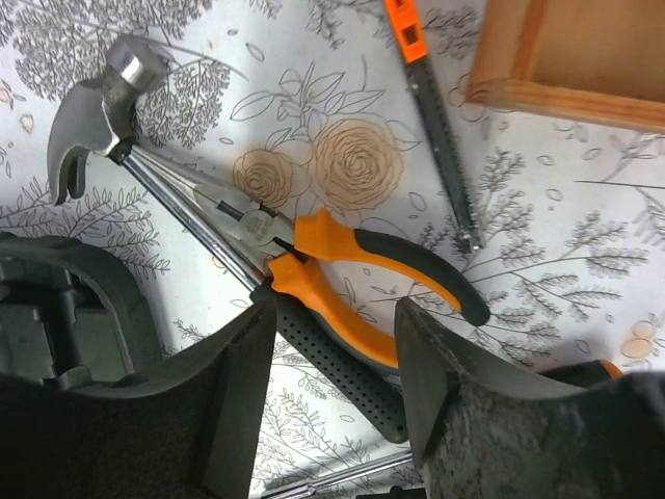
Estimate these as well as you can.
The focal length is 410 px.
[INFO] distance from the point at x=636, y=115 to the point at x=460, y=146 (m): 0.06
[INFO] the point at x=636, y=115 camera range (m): 0.11
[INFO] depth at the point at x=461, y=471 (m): 0.07
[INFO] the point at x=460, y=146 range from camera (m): 0.17
